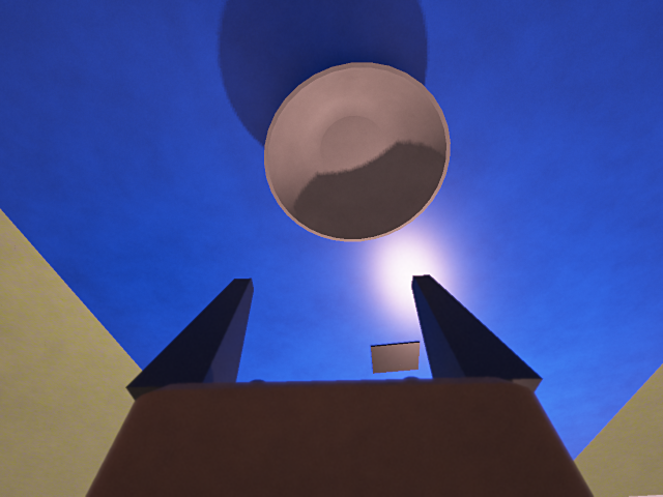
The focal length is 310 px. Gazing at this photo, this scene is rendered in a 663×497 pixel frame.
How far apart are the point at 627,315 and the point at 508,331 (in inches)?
6.30

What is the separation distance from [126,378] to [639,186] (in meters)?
2.292

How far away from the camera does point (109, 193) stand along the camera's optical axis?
312mm

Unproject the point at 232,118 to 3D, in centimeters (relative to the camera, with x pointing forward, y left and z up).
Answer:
(27.1, 8.5, 11.2)

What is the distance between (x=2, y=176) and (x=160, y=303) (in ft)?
0.656

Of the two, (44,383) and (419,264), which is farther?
(44,383)

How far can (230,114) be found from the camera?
0.883 ft

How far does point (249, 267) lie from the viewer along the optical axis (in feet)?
1.229

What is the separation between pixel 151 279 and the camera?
383 millimetres

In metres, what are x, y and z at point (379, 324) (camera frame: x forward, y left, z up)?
(0.443, -0.068, -0.107)

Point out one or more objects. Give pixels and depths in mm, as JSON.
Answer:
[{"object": "bowl", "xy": [356, 151], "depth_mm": 287}, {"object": "tile", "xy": [395, 357], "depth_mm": 489}]

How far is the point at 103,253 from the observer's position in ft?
1.173

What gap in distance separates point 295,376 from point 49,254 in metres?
0.370

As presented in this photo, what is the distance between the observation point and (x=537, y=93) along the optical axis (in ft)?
0.865

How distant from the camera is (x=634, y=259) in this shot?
37.8cm

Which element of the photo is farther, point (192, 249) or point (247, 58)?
point (192, 249)

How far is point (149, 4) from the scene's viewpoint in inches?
8.80

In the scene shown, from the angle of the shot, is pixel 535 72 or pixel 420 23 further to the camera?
pixel 535 72
